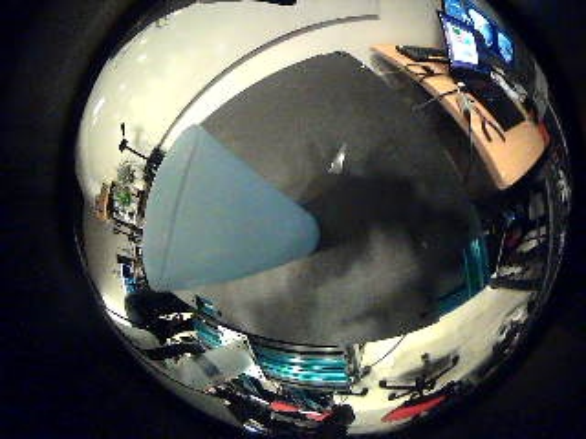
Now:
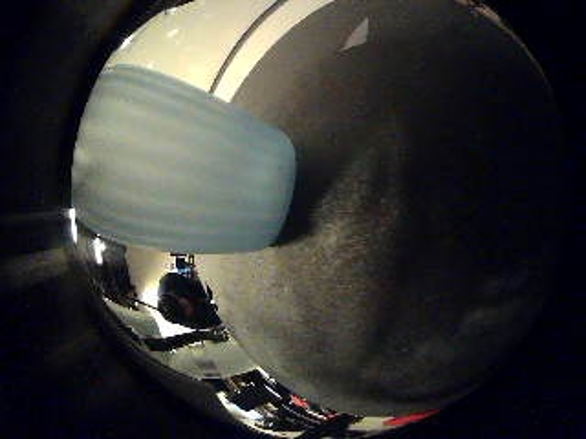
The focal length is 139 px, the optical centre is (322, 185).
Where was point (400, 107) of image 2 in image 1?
[347, 214]
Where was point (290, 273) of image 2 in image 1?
[310, 263]
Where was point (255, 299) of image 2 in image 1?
[287, 283]
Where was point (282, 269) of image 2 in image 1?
[307, 263]
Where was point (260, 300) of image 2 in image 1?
[292, 282]
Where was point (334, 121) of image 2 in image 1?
[326, 212]
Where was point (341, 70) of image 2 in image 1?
[329, 185]
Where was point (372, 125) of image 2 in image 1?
[338, 218]
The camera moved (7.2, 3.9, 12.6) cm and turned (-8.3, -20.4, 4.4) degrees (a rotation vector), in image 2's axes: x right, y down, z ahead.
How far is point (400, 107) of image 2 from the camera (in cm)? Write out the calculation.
Match in image 1: (347, 214)
Lens distortion: too large to triangulate
Depth ≈ 4.5 cm
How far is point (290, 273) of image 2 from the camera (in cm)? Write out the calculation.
Match in image 1: (310, 263)
Lens distortion: too large to triangulate
Depth ≈ 5.9 cm
